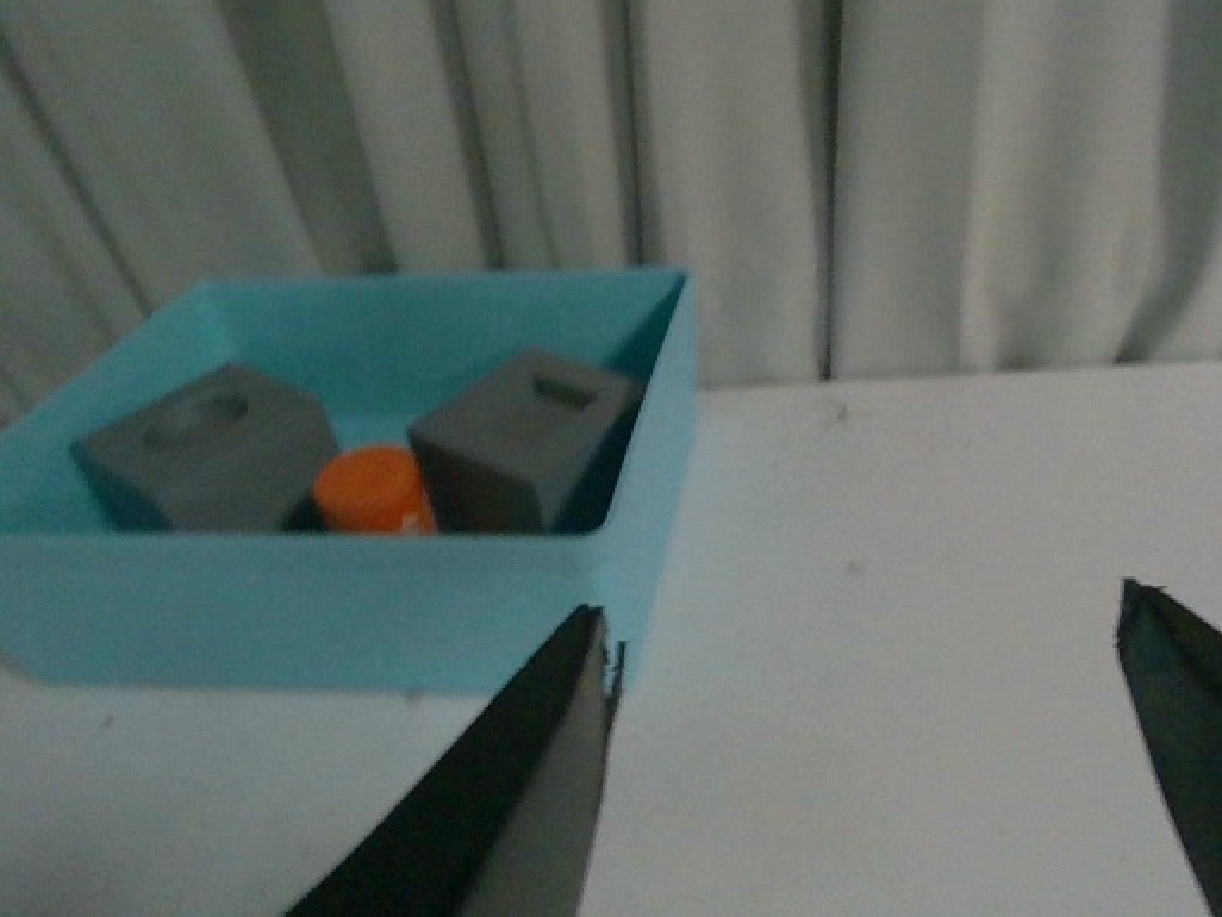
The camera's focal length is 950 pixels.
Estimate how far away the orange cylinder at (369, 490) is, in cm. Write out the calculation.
True size ≈ 5.0 cm
Opposite edges: (313, 490), (425, 490)
Apparent size = 425 − 313 = 112 px
Depth = focal length × true size / apparent size = 950 × 5.0 / 112 = 42.4 cm
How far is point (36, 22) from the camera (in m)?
0.484
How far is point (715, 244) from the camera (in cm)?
56.3
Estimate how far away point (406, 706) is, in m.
0.428
